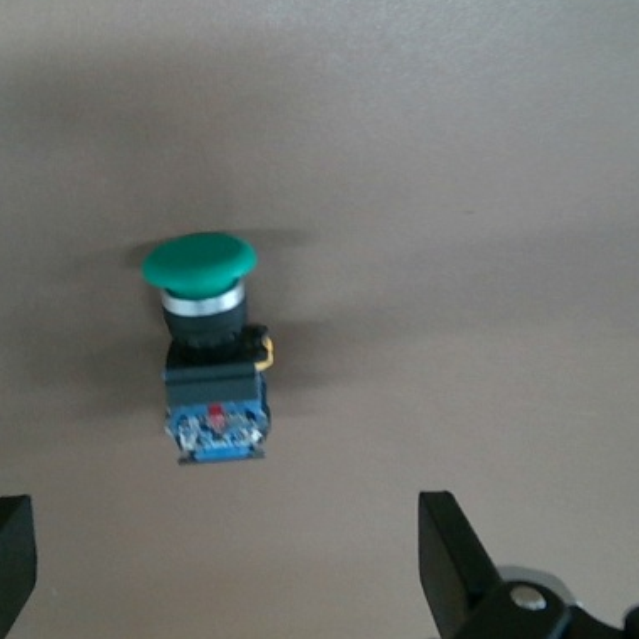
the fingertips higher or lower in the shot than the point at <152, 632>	higher
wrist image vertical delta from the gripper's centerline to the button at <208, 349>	up 1.0 in
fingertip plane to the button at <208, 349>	2.5 in
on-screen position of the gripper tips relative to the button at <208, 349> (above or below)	below
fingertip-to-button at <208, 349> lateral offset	left 0.4 in
